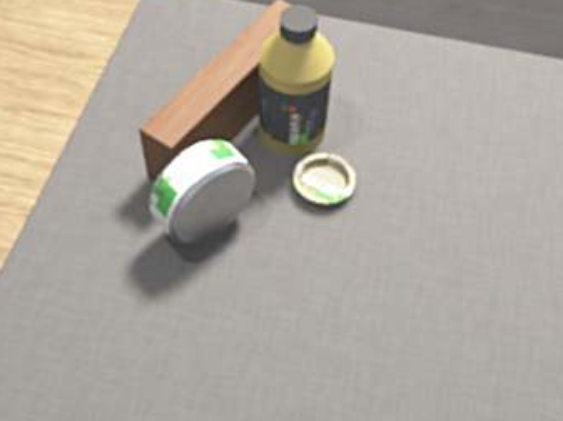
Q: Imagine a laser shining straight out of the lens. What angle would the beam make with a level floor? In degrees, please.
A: 55
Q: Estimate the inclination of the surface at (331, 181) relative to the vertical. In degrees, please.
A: 90
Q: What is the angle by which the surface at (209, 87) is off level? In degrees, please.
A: 0
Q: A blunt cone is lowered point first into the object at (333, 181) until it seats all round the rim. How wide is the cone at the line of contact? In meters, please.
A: 0.04
